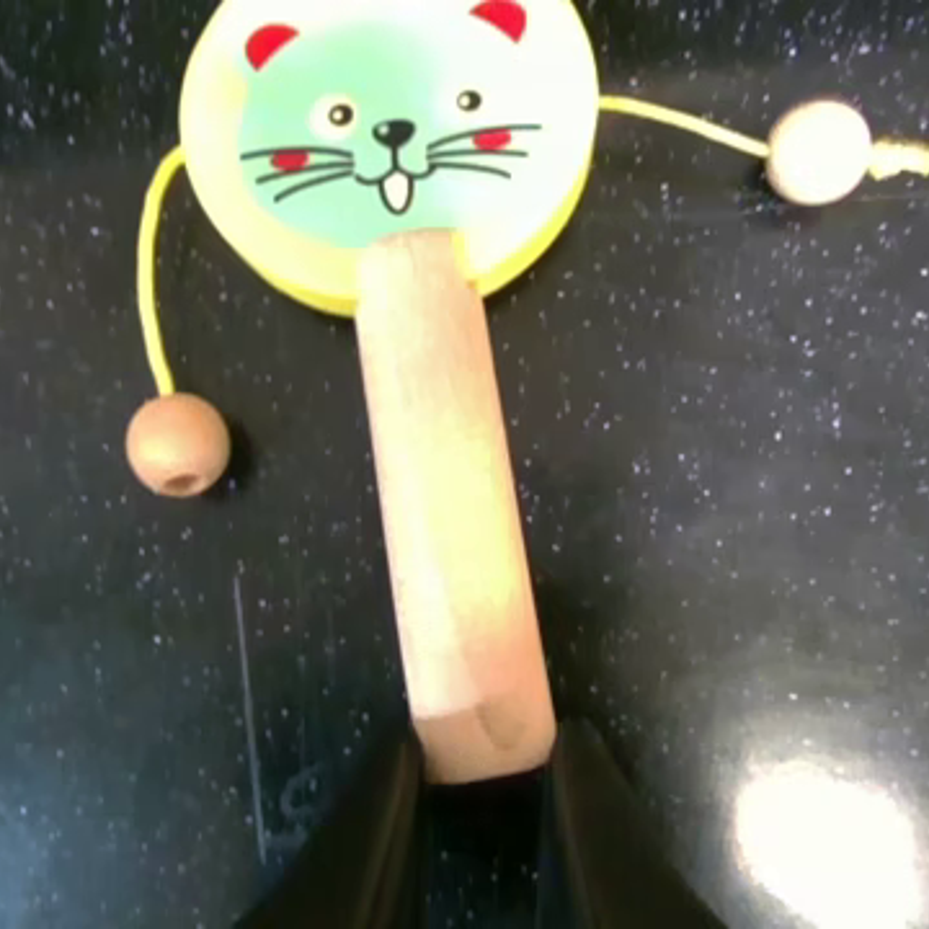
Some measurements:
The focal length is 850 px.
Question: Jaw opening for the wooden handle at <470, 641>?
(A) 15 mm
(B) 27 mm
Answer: A

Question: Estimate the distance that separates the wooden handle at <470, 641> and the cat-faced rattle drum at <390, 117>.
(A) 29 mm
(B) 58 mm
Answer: B

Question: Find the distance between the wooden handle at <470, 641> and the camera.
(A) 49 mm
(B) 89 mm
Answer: B

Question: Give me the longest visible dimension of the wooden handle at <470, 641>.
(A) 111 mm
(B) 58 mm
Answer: B

